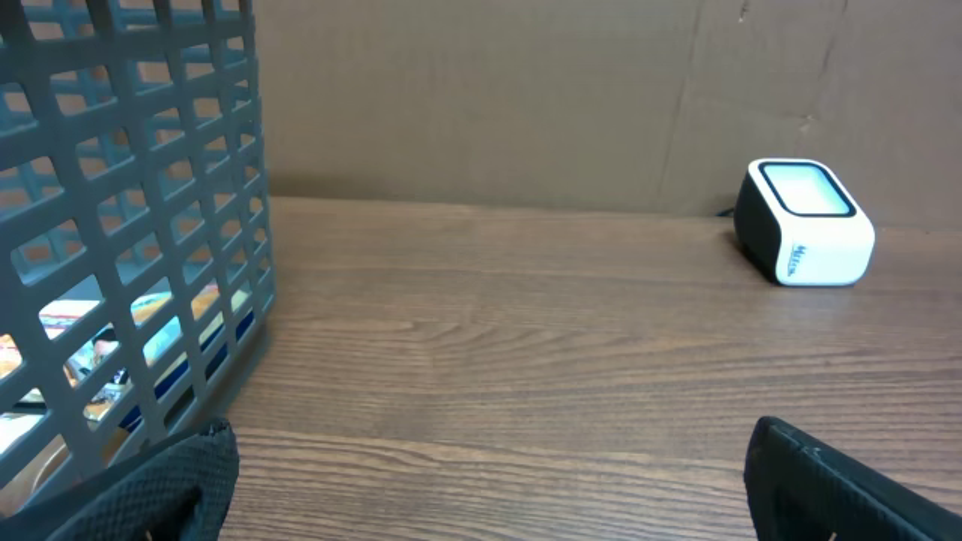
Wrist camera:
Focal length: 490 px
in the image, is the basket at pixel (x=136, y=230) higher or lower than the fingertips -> higher
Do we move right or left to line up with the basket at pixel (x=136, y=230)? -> left
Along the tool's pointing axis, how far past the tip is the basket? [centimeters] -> around 11 cm
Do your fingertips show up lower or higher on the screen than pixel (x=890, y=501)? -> higher
